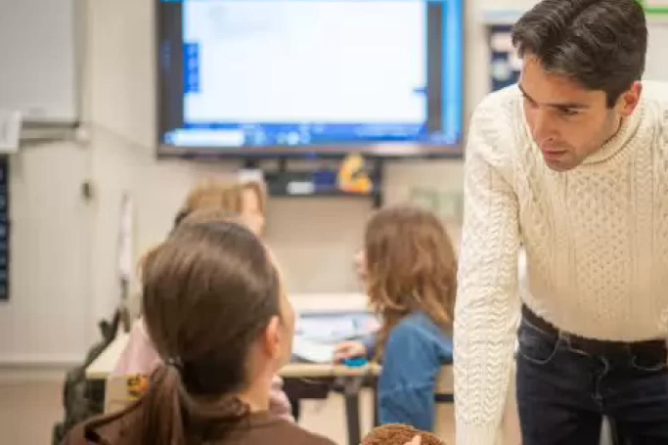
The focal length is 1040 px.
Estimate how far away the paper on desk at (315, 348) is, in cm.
275.0
